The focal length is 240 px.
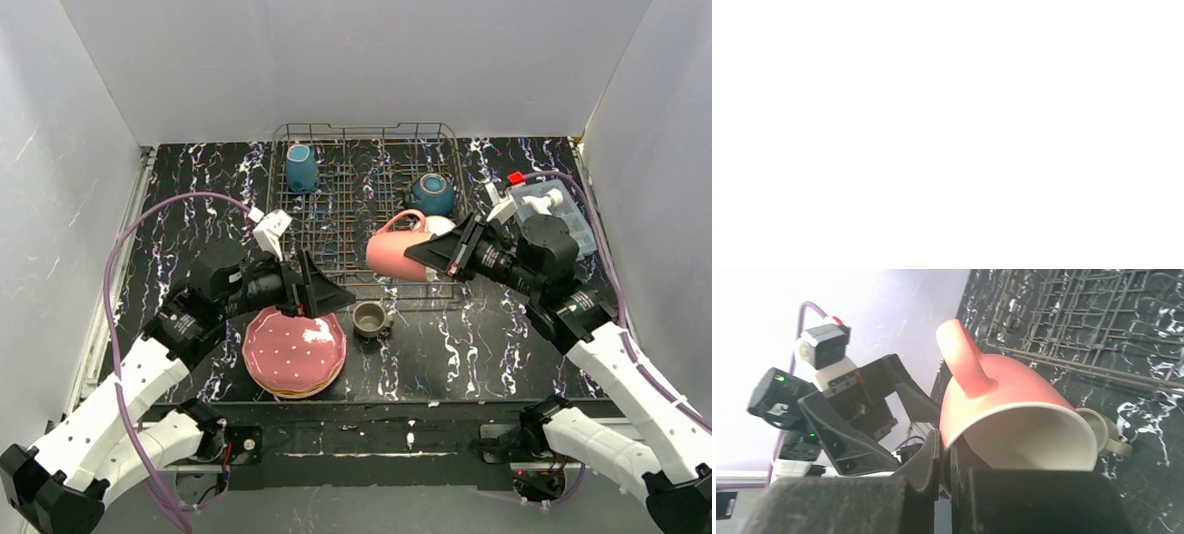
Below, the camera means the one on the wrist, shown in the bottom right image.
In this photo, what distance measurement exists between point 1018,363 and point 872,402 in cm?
21.9

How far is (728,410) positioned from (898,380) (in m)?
0.612

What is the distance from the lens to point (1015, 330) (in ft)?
1.756

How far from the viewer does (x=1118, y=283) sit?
36.6 cm

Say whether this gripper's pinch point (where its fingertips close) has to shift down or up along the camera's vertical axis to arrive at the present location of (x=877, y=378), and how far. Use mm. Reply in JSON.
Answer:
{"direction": "up", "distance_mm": 51}

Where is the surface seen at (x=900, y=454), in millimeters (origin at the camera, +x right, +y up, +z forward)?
(-118, -118, 565)

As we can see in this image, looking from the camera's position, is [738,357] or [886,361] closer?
[886,361]

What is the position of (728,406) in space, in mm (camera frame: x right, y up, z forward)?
(-592, -7, 633)

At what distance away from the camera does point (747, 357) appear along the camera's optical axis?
0.615 meters

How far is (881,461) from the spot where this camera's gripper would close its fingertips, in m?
0.124

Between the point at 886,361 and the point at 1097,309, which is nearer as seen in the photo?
the point at 886,361

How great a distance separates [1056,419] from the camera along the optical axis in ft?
0.482

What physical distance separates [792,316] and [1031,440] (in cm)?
71.7

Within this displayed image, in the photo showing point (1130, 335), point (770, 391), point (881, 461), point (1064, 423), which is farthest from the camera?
point (1130, 335)

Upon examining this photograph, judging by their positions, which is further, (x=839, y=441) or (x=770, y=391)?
(x=770, y=391)

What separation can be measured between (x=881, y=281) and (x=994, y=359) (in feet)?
2.256

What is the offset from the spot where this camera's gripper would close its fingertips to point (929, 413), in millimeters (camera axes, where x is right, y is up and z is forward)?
(-21, 4, 173)

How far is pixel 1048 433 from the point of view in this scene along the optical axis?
154mm

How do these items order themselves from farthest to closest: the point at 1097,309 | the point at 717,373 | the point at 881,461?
the point at 717,373 → the point at 1097,309 → the point at 881,461

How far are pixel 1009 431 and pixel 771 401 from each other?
0.289 meters

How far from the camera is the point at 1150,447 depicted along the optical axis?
0.986 ft

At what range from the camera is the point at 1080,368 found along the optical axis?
397mm

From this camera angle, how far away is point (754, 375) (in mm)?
635

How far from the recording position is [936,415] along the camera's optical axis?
314 mm

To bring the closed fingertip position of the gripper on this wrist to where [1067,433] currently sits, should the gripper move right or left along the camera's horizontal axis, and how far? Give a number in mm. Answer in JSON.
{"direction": "right", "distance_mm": 77}

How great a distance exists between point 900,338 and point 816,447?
0.505 metres

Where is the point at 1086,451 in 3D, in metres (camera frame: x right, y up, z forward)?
(0.074, -0.026, 0.130)
